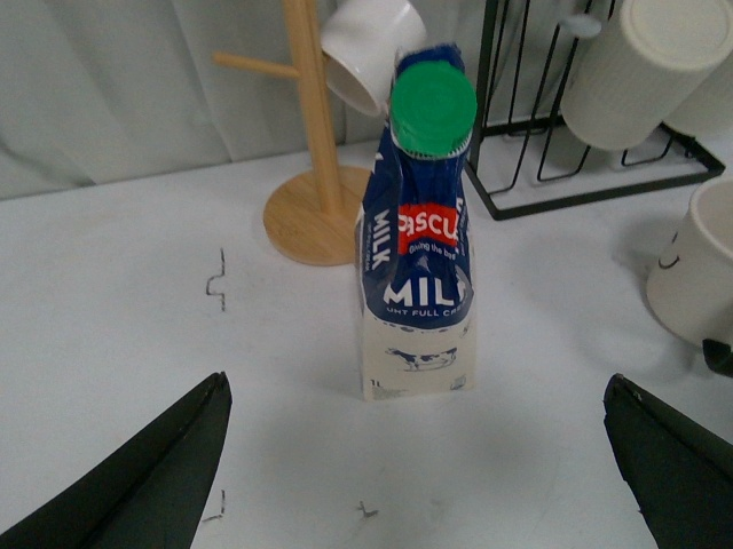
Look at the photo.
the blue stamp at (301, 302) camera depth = blue stamp not found
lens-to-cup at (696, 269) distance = 28 cm
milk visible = yes
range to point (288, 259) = 39 cm
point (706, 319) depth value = 29 cm
